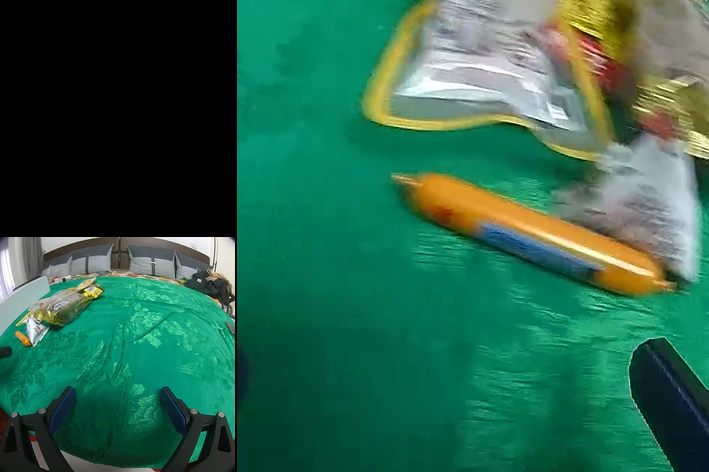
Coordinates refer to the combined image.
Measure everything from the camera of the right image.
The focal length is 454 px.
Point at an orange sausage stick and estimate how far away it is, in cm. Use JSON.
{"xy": [534, 237], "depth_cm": 14.7}
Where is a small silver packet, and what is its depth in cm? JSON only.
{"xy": [644, 200], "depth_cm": 14.2}
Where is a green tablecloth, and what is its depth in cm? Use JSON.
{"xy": [299, 120], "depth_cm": 18.2}
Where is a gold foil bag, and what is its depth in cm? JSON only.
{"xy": [702, 75], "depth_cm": 14.9}
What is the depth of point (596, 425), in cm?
12.7
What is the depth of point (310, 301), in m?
0.142
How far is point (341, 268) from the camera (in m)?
0.149
